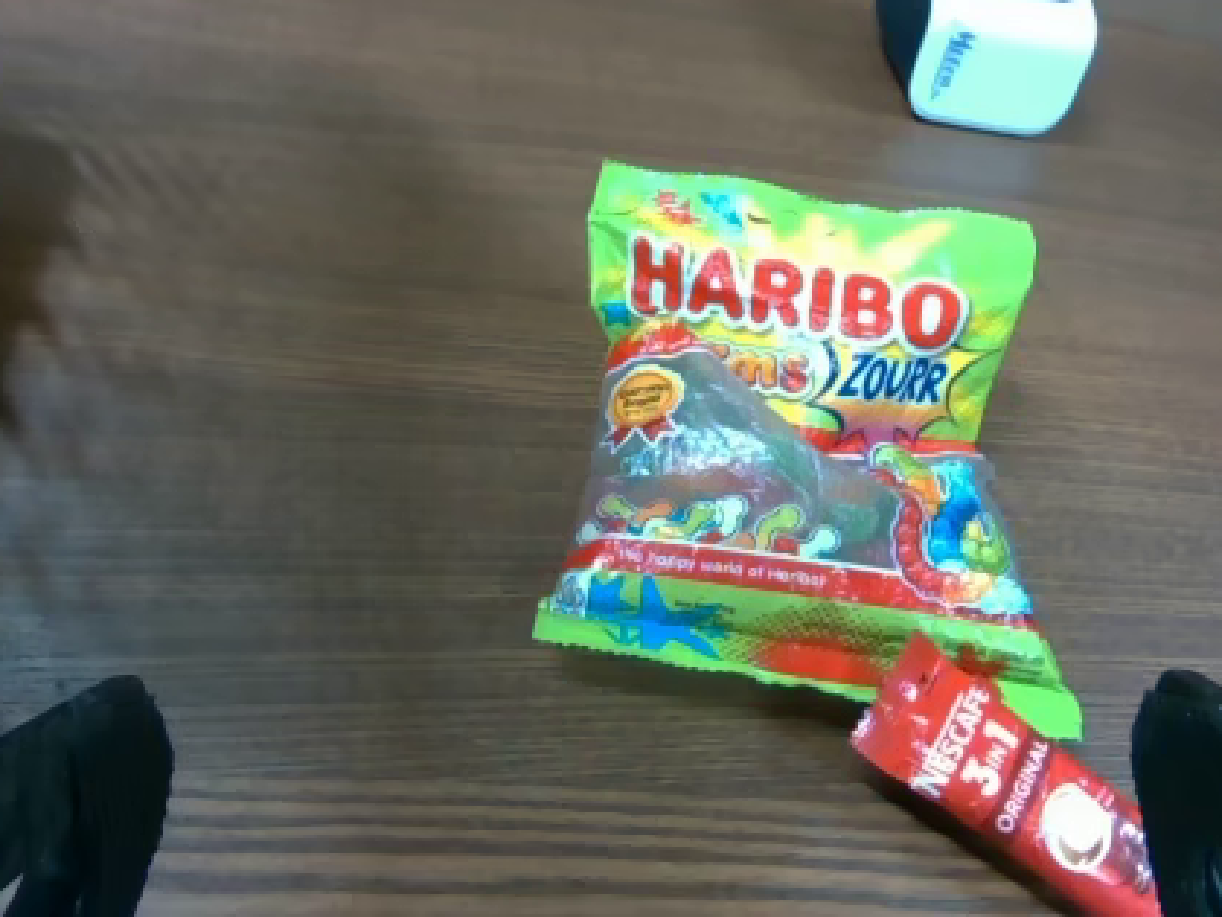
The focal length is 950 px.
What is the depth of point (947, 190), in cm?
43.5
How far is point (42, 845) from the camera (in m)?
0.075
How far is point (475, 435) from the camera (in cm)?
28.5
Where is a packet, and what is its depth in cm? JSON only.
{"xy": [941, 737], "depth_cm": 22.3}
